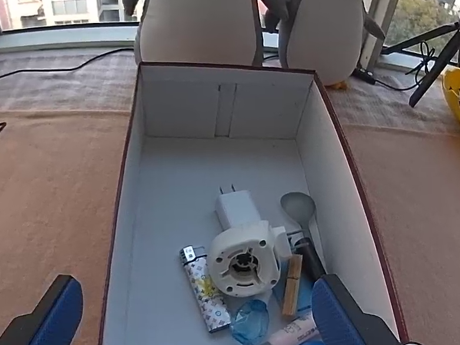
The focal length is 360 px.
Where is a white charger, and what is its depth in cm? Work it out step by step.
Position in the image: (238, 208)
Edge pixels: (217, 213), (254, 203)
Size in the image = sqrt((254 - 217)**2 + (213 - 203)**2) = 38 px
True size ~ 3.7 cm
Depth = focal length * true size / size in the image = 360 * 3.7 / 38 = 35.1 cm
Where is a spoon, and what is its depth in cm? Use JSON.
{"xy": [299, 209], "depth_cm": 36.3}
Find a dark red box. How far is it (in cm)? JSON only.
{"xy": [222, 103], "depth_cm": 39.7}
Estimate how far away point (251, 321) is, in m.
0.274
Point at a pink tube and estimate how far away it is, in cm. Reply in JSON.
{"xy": [284, 336], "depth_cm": 26.5}
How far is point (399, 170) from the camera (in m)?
0.418
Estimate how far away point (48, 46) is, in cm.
55.5
